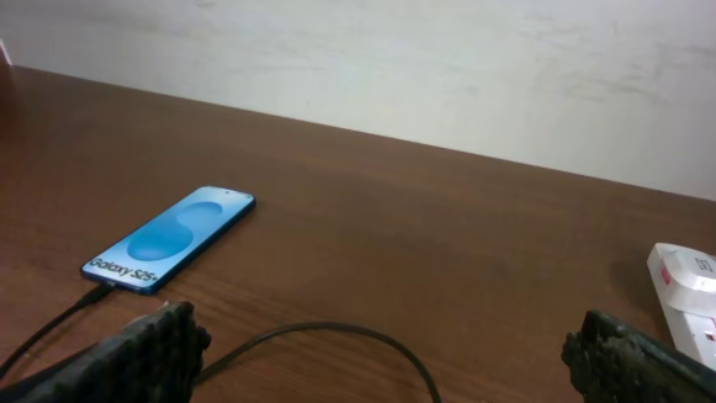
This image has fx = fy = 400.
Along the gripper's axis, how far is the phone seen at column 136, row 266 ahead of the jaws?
0.206 m
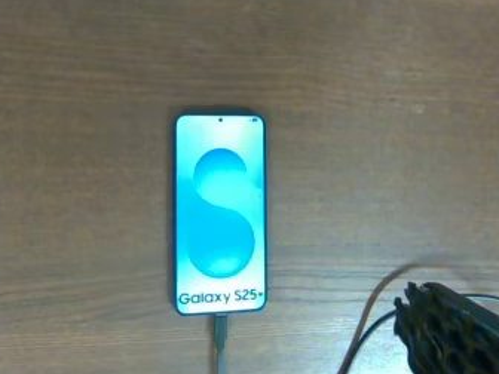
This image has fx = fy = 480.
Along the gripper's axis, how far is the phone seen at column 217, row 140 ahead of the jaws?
0.276 m
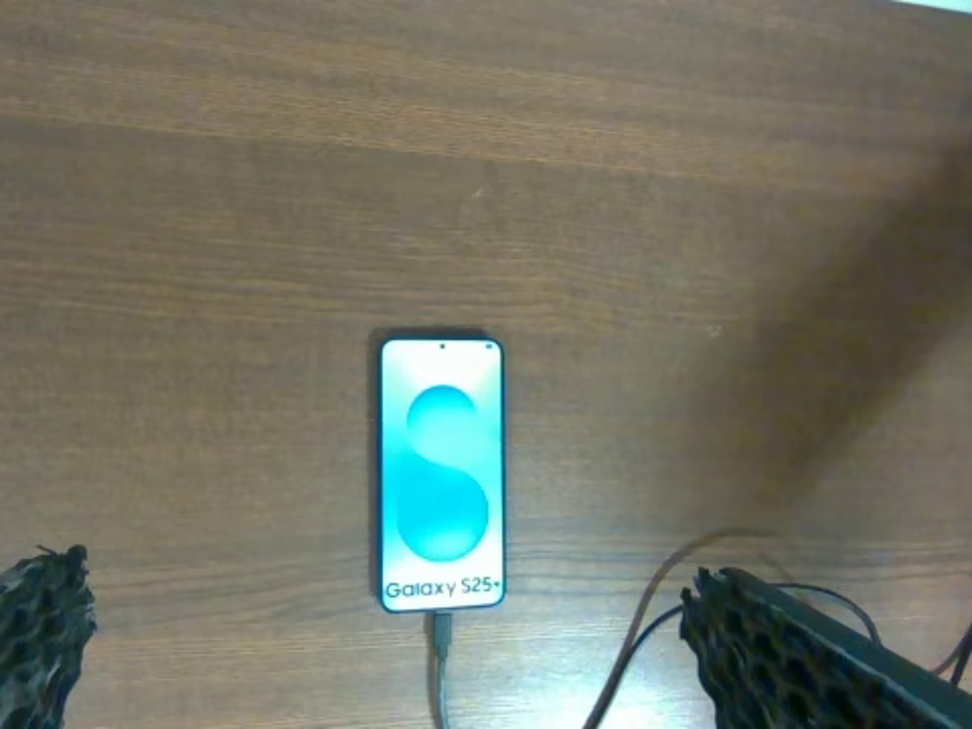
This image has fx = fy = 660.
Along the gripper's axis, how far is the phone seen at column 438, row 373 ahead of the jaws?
0.276 m
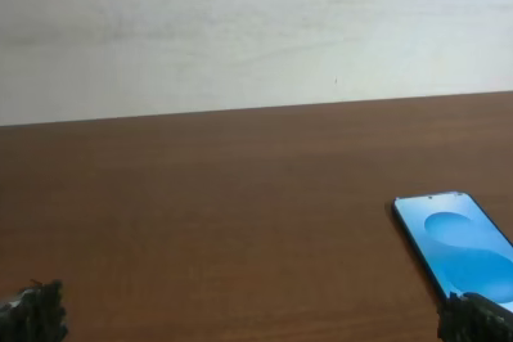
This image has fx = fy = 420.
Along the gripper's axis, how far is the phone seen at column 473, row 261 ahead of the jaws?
0.189 m
